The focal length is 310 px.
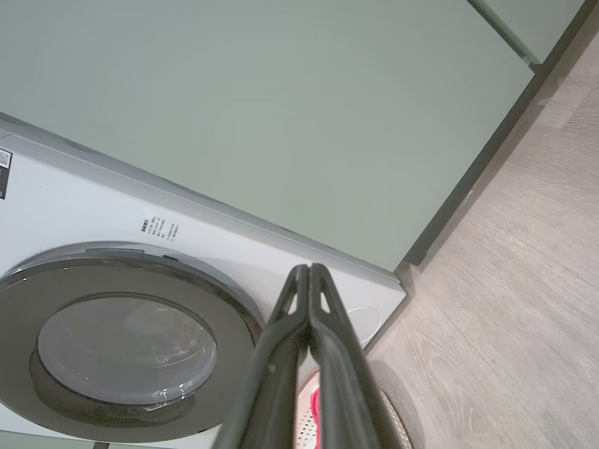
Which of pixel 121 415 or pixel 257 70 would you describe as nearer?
pixel 257 70

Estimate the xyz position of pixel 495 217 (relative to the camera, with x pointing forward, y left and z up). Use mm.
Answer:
(563, -370, 14)

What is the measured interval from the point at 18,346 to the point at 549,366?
31.85 inches

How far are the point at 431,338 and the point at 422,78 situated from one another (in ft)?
1.53

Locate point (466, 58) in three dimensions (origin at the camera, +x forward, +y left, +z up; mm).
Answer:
(474, -256, 254)

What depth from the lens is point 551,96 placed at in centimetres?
55.7

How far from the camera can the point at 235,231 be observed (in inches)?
19.58

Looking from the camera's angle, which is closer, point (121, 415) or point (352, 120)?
point (352, 120)

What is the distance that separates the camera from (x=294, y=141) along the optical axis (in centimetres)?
46.9

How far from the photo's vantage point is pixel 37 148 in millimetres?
400

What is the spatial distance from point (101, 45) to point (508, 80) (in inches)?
23.34

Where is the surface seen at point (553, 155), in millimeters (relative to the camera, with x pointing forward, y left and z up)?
(510, -436, 119)

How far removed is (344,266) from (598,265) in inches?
14.82

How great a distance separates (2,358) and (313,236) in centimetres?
54.5

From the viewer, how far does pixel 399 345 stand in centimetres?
64.4

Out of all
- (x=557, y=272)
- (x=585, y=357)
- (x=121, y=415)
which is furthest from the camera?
(x=121, y=415)

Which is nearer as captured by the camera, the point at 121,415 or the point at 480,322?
the point at 480,322

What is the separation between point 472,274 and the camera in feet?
1.83

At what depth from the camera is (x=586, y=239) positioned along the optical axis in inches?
16.38

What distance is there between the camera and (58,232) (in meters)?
0.44

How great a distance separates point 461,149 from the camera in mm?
534

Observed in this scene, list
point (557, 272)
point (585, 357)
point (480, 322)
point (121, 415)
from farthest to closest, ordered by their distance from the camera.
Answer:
1. point (121, 415)
2. point (480, 322)
3. point (557, 272)
4. point (585, 357)

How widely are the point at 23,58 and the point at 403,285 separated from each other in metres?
0.74
